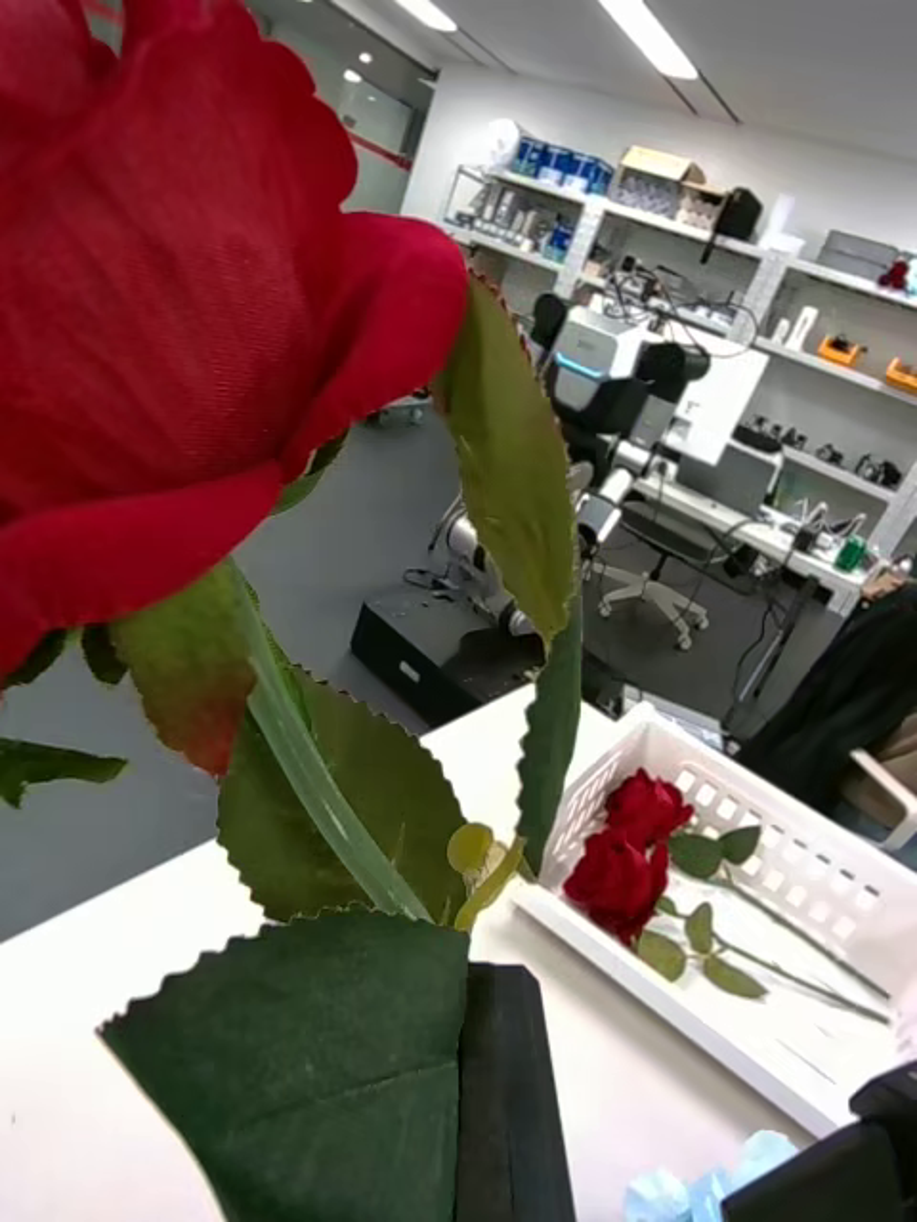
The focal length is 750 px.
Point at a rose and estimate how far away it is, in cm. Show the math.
Position in the image: (640, 808)
Edge pixels: (623, 782), (667, 837)
Apparent size = √((667 - 623)² + (837 - 782)²) = 70 px
True size ≈ 6.3 cm
Distance = focal length × true size / apparent size = 750 × 6.3 / 70 = 67.5 cm
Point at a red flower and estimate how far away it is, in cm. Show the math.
Position in the image: (616, 884)
Edge pixels: (579, 861), (656, 900)
Apparent size = √((656 - 579)² + (900 - 861)²) = 86 px
True size ≈ 6.9 cm
Distance = focal length × true size / apparent size = 750 × 6.9 / 86 = 60.2 cm
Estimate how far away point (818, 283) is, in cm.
516.2
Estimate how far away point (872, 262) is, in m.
4.910
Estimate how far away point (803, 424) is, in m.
5.449
